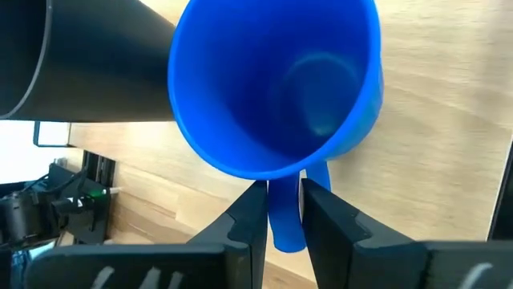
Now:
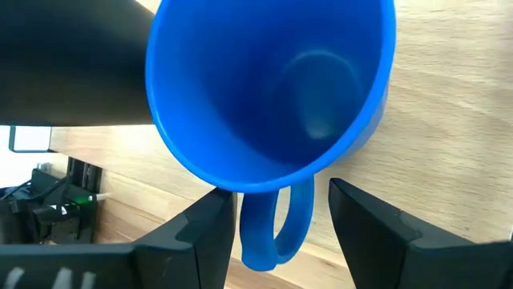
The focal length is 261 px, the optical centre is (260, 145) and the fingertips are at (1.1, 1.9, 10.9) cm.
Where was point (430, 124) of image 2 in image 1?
[420, 121]
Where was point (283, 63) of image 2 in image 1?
[286, 67]
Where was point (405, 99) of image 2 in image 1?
[398, 99]
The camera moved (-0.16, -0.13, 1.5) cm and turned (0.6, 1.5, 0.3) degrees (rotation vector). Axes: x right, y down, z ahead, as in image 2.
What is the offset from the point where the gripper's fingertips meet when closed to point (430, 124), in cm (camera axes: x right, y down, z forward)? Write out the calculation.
Match in image 1: (420, 121)
Lens distortion: small
With the camera's turn undone = (420, 121) rotated by (-0.6, -1.5, -0.3) degrees = (410, 123)
Parallax in x = 410 - 430 = -20 px
Pixels from centre = 410 - 260 = 150 px
Depth = (focal length · move right - pixels from centre · move ahead) / parallax = (261 · (-0.16) - 150 · 1.5) / (-20) = (-41.76 - 225) / (-20) = -266.76 / (-20) = 13.3 cm
Right of the camera = (x - centre x) · depth / focal length = (430 - 260) · 13.3 / 261 = 8.7 cm
Down from the camera = (y - centre y) · depth / focal length = (124 - 145) · 13.3 / 261 = -1.1 cm
Offset = (right, down, depth) - fingertips = (8.7, -1.1, 13.3) - (1.1, 1.9, 10.9) = (7.6, -3.0, 2.4) cm
Is that point where the fingertips would close? no
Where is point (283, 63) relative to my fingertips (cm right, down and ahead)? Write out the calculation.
Match in image 1: (286, 67)
Lens distortion: small
With the camera's turn undone = (286, 67) rotated by (-0.6, -1.5, -0.3) degrees = (279, 70)
Parallax in y = 70 - 63 = 7 px, too small to triangulate
Estimated depth ≈ 14.6 cm
Right of the camera = (x - centre x) · depth / focal length = (283 - 260) · 14.6 / 261 = 1.3 cm
Down from the camera = (y - centre y) · depth / focal length = (63 - 145) · 14.6 / 261 = -4.6 cm
Offset = (right, down, depth) - fingertips = (1.3, -4.6, 14.6) - (1.1, 1.9, 10.9) = (0.2, -6.5, 3.7) cm
Is that point where the fingertips would close? no
